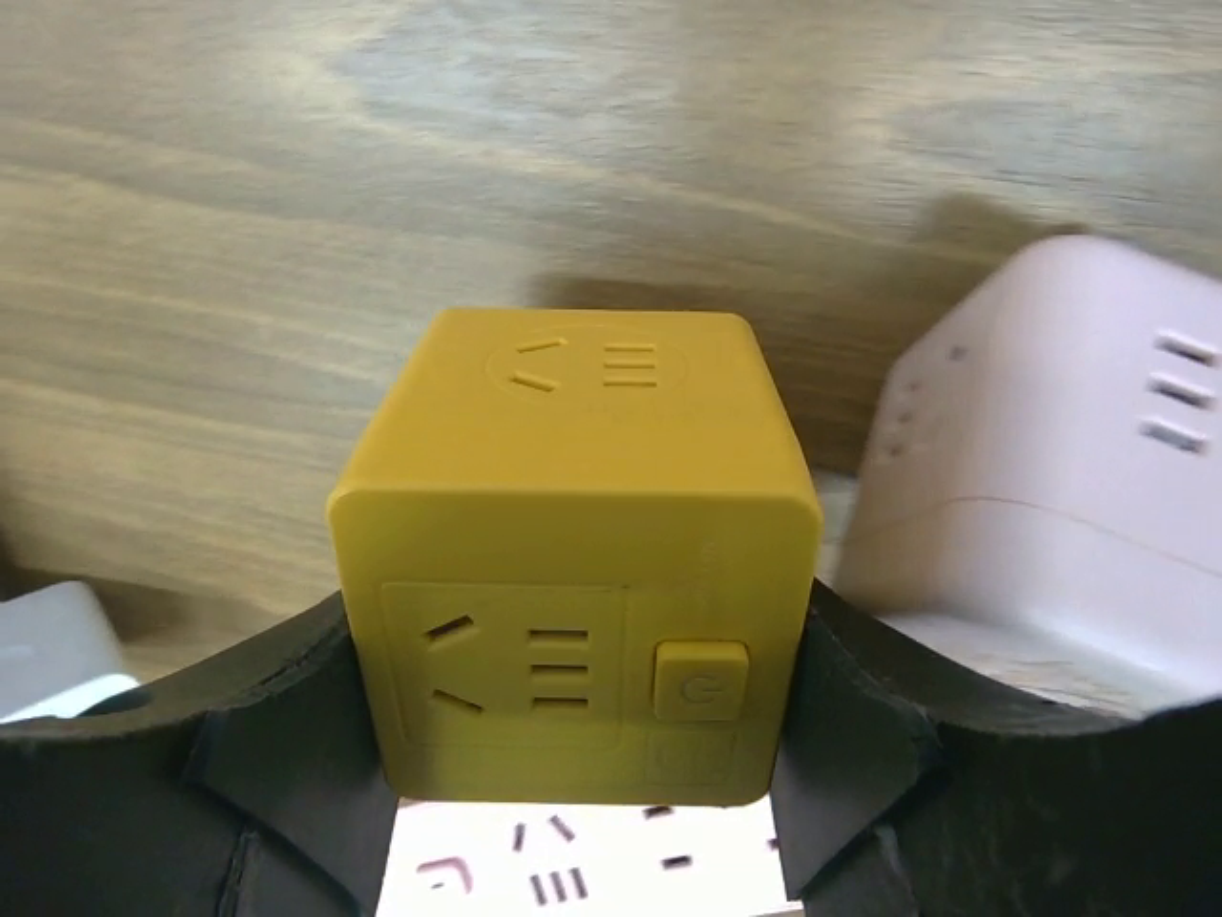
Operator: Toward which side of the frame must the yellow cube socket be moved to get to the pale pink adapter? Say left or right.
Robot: right
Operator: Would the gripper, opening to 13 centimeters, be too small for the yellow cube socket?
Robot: no
